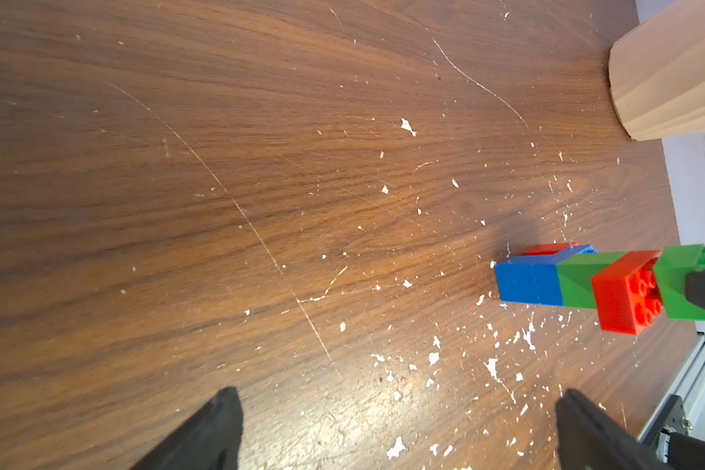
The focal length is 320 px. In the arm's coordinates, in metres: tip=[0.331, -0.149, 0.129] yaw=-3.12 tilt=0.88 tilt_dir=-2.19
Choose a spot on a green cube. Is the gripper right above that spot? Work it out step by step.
Green cube: at (580, 267)
Where the gripper would land: (282, 334)
Error right in the image ≈ 0.187 m
Error up in the image ≈ 0.035 m
Image right, in the arm's axes = (cos(yaw), sin(yaw)) = (cos(-3.12), sin(-3.12)) = (-1.000, -0.022)
Image up, in the arm's axes = (-sin(yaw), cos(yaw)) = (0.022, -1.000)
Move = error right × image right + error up × image up = 0.187 × (-1.000, -0.022) + 0.035 × (0.022, -1.000) = (-0.186, -0.039) m
Target = tip + move = (0.331, -0.149) + (-0.186, -0.039) = (0.145, -0.188) m
Distance to move = √((-0.186)² + (-0.039)²) = 0.190 m
Lined up (within 0.02 m)? 0.190 ≥ 0.02, so no
